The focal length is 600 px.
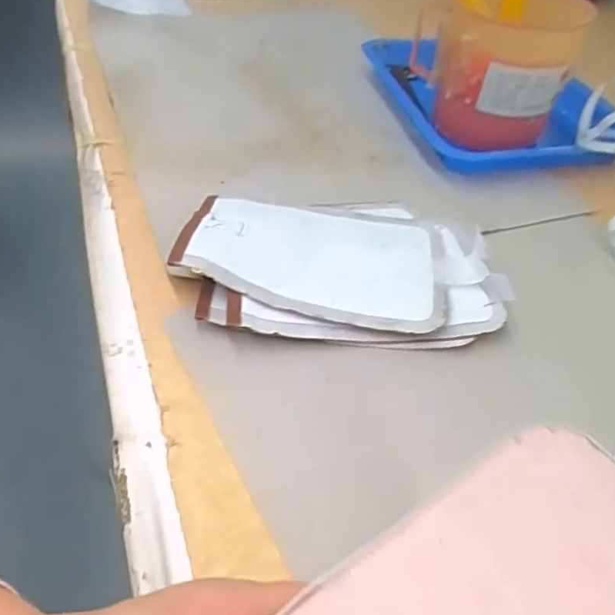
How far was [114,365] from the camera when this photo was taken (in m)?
0.36

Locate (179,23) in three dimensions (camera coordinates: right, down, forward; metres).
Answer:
(-0.169, -0.374, 0.780)

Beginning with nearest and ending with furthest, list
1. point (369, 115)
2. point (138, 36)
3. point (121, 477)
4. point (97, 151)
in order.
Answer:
point (121, 477), point (97, 151), point (369, 115), point (138, 36)

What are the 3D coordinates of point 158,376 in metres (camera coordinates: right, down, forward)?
(-0.089, 0.041, 0.354)

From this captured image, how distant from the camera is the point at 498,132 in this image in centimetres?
56.0

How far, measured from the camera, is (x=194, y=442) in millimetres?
325

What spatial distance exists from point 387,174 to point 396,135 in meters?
0.04

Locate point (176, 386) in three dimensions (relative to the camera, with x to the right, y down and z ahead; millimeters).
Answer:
(-77, 46, 350)

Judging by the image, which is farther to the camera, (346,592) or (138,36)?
(138,36)

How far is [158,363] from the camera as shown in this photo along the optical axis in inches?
14.20

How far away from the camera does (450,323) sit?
1.285ft

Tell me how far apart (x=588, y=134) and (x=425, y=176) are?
152 mm

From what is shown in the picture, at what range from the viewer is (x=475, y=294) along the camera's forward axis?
40.6 cm

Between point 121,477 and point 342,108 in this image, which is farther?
point 342,108

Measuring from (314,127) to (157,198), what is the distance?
0.596 ft

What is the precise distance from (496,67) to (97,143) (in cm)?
36.1

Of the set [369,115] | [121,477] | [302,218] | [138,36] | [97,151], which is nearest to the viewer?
[121,477]

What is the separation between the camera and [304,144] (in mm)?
576

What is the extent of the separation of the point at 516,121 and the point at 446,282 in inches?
8.73

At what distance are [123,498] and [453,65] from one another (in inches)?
17.67

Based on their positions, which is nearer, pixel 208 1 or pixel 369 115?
pixel 369 115

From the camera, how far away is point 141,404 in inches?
13.38

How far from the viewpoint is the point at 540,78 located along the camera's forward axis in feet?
1.71
